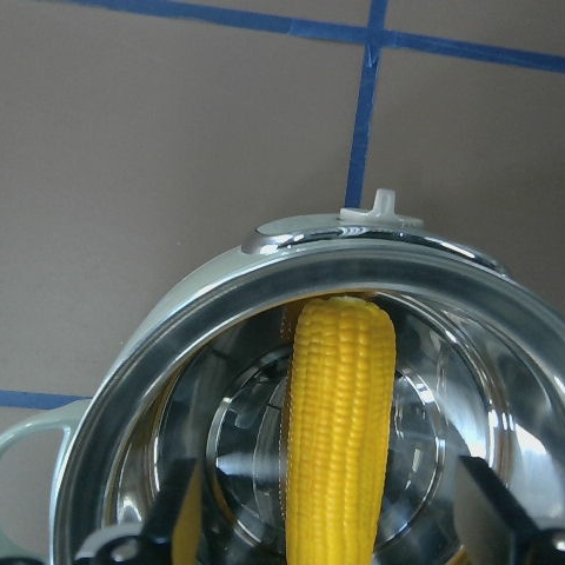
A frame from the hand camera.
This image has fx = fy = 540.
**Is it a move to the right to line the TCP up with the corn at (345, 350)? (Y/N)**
Y

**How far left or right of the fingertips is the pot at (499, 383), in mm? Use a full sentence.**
I need to move sideways to line up with the pot at (499, 383), and the move is 96 millimeters to the right.

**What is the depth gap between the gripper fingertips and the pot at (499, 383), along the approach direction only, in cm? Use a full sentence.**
The approach depth from the fingertips to the pot at (499, 383) is about 11.1 centimeters.

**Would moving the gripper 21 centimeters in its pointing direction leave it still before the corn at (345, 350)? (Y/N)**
N

